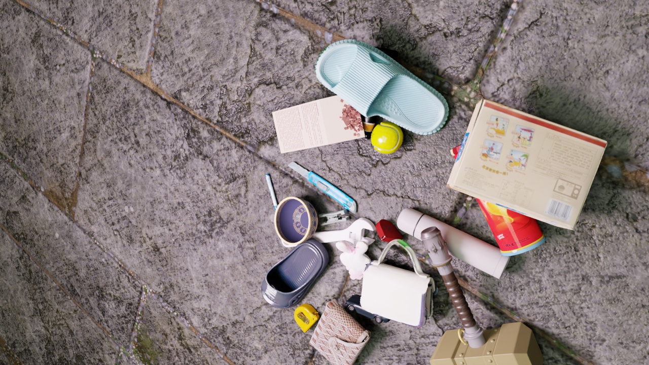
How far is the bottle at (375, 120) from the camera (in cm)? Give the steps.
Opposite edges: (386, 48), (369, 138)
Physical size across the view ≈ 18.6 cm
Size in the image = √((386 - 369)² + (138 - 48)²) = 92 px
Focal length ≈ 470 px
Depth = focal length · physical size / size in the image = 470 · 18.6 / 92 = 95.0 cm
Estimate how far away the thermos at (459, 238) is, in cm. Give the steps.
Opposite edges: (399, 214), (505, 267)
Physical size across the view ≈ 23.7 cm
Size in the image = √((505 - 399)² + (267 - 214)²) = 119 px
Depth = focal length · physical size / size in the image = 470 · 23.7 / 119 = 93.6 cm
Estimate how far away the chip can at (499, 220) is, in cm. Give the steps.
Opposite edges: (457, 211), (541, 244)
Physical size across the view ≈ 16.2 cm
Size in the image = √((541 - 457)² + (244 - 211)²) = 90 px
Depth = focal length · physical size / size in the image = 470 · 16.2 / 90 = 84.6 cm
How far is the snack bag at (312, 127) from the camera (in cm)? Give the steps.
Opposite edges: (275, 131), (360, 114)
Physical size across the view ≈ 18.8 cm
Size in the image = √((360 - 275)² + (131 - 114)²) = 87 px
Depth = focal length · physical size / size in the image = 470 · 18.8 / 87 = 101.6 cm
